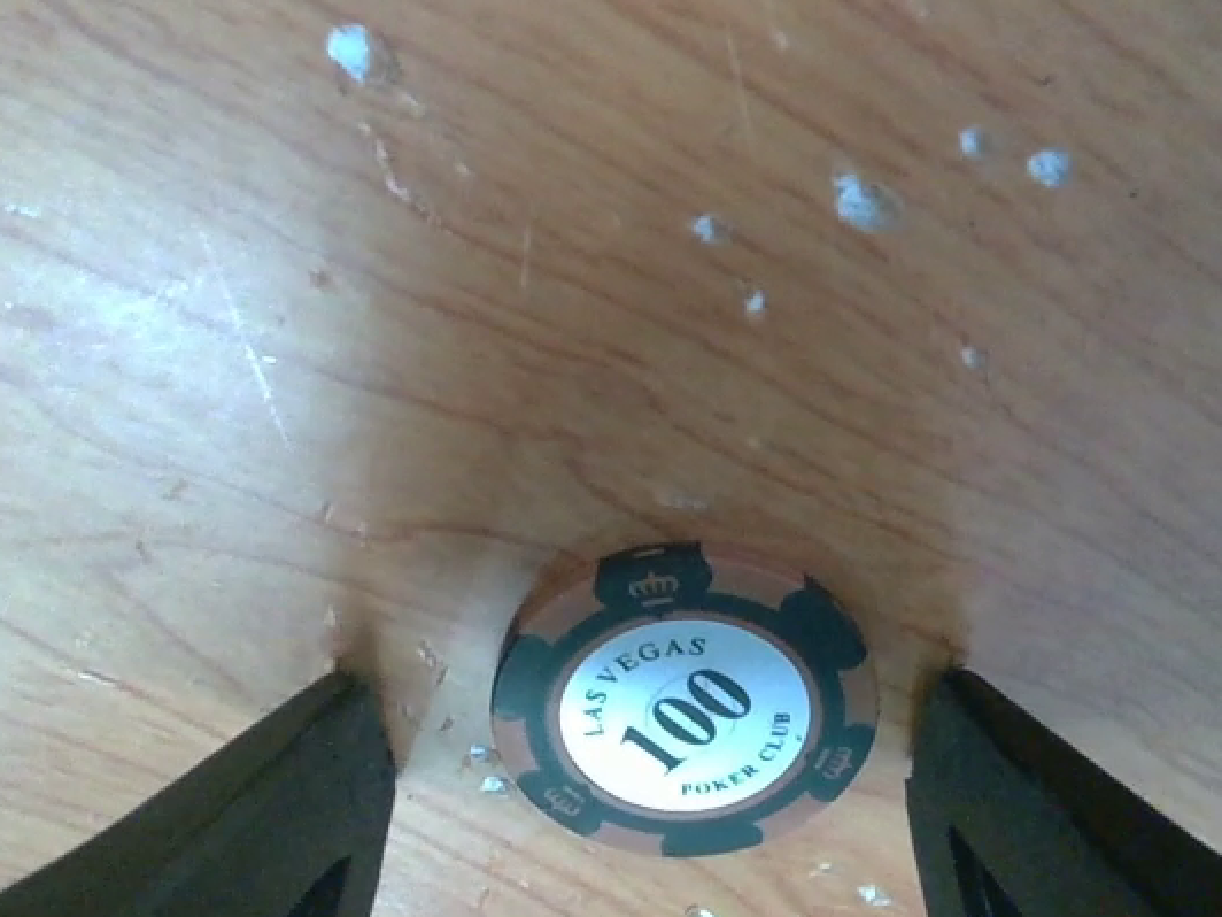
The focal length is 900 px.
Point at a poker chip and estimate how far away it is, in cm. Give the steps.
Location: (685, 688)
Opposite edges: (492, 700), (876, 700)
Span in pixels = 876 − 492 = 384 px
True span ≈ 3.9 cm
Depth = focal length × true span / span in pixels = 900 × 3.9 / 384 = 9.1 cm
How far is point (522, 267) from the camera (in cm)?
7.6
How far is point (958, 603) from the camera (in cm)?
8.9
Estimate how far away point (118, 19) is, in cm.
6.8
